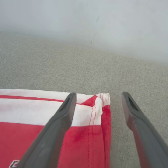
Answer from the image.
(1) Please compare the garment located at column 11, row 130 and point column 132, row 14 and say which is nearer to the camera.
(A) the garment located at column 11, row 130
(B) point column 132, row 14
Solution: A
(2) Which is further into the scene, point column 106, row 104 or point column 84, row 91?
(A) point column 84, row 91
(B) point column 106, row 104
Solution: A
(3) Point column 47, row 37 further away than point column 116, row 81?
(A) Yes
(B) No
Solution: A
